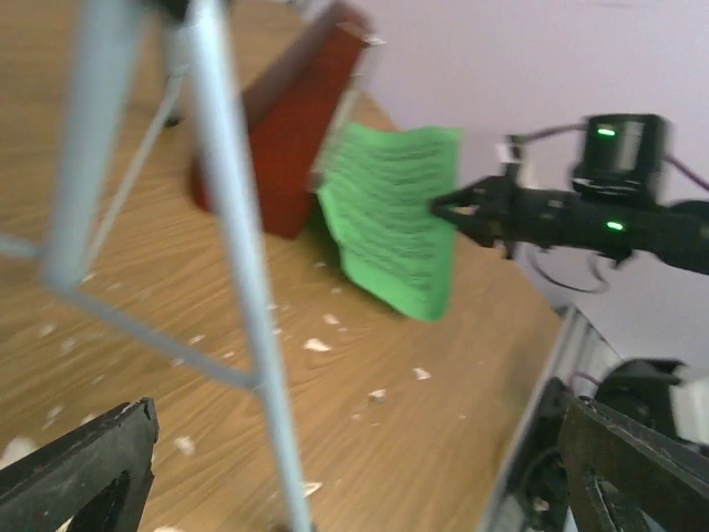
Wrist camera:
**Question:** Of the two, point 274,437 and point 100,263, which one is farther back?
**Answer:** Point 100,263.

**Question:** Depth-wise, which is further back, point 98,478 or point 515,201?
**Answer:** Point 515,201.

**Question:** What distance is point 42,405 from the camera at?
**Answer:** 24.6 cm.

